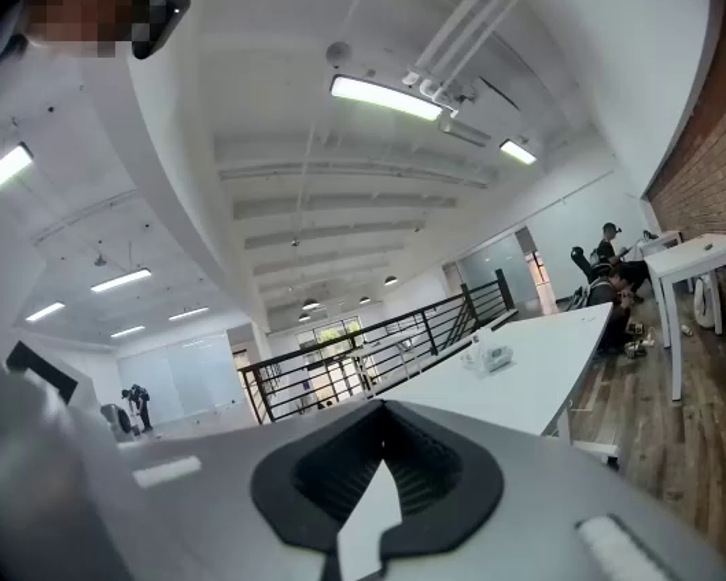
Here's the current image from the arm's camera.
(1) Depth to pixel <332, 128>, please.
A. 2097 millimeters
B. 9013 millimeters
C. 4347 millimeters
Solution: A
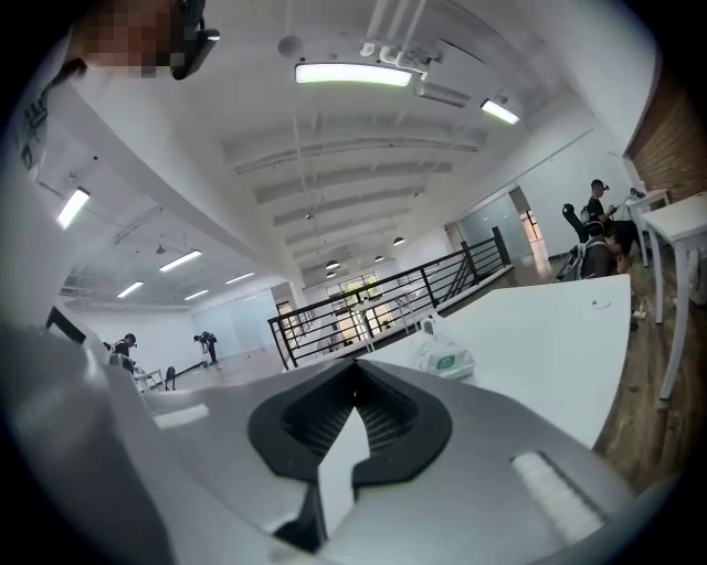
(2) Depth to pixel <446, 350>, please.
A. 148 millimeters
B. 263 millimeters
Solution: B
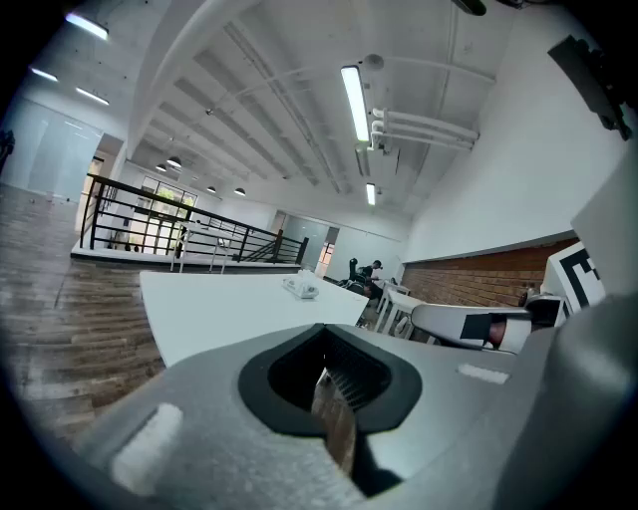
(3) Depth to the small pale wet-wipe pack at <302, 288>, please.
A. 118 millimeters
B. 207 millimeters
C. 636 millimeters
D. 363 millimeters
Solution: C
